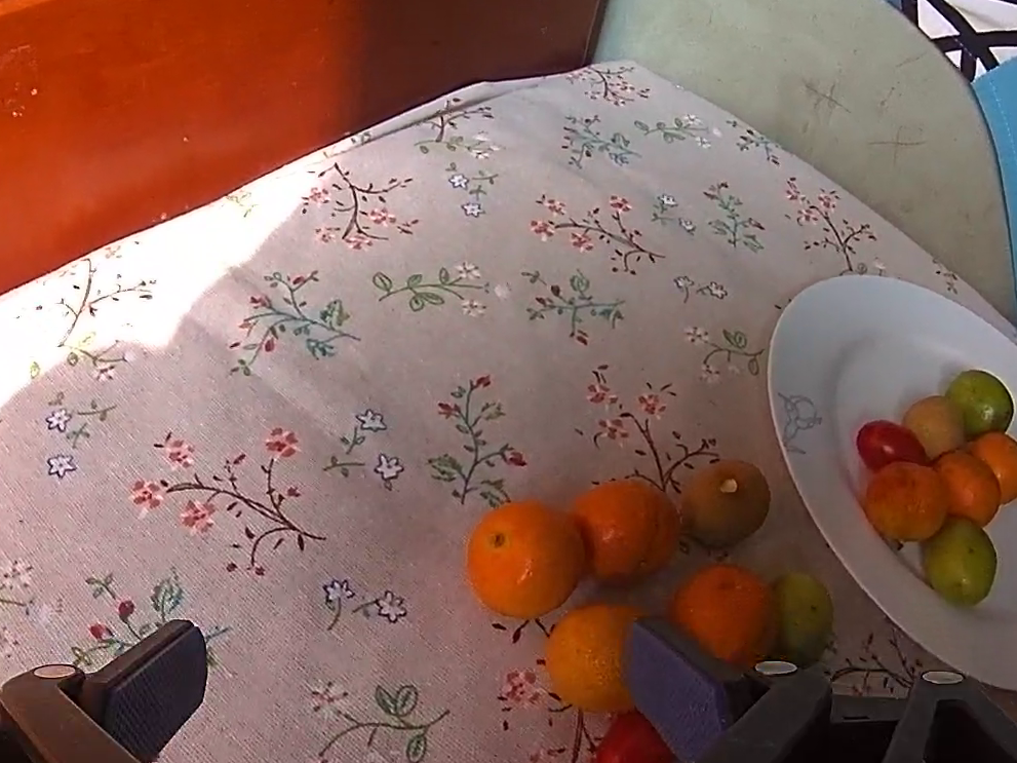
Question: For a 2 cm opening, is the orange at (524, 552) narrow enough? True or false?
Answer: False

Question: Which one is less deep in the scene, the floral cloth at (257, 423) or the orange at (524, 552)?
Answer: The orange

